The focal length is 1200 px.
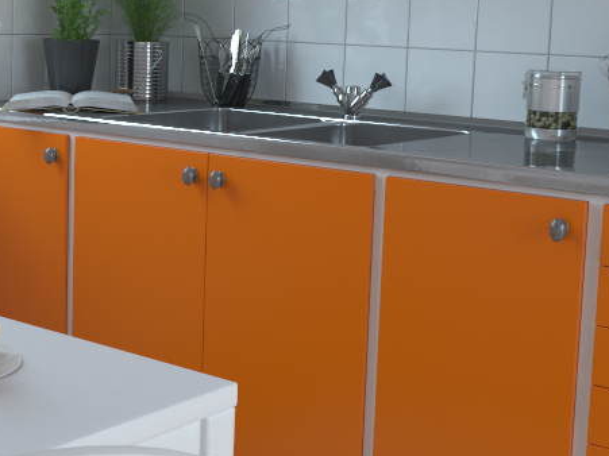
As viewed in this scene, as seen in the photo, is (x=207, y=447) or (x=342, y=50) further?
(x=342, y=50)

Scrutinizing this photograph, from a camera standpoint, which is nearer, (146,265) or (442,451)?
(442,451)

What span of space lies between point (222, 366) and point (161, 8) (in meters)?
1.14

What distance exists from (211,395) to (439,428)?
4.10ft

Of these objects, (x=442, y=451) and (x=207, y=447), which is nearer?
(x=207, y=447)

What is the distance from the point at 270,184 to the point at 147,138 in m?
0.35

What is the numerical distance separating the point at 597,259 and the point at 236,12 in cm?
154

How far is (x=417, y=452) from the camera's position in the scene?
7.67ft

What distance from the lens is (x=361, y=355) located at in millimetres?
2385

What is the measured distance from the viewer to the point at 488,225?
7.18 ft

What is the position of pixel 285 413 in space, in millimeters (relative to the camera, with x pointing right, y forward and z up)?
(-41, 2512, -383)

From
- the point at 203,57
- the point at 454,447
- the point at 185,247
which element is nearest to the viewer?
the point at 454,447

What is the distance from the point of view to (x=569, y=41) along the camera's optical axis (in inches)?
109

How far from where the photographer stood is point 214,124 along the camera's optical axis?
3.14 m

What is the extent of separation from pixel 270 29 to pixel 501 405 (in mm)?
1407

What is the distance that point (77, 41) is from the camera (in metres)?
3.04

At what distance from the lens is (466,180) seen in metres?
2.21

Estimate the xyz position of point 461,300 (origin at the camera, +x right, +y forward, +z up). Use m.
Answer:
(0.29, 2.24, -0.13)

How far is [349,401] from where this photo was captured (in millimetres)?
2415

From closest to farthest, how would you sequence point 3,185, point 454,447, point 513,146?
point 454,447, point 513,146, point 3,185

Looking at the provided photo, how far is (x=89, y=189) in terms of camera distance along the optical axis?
9.09 ft

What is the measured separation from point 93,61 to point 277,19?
0.51 meters

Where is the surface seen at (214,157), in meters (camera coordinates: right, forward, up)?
(-0.19, 2.54, 0.15)
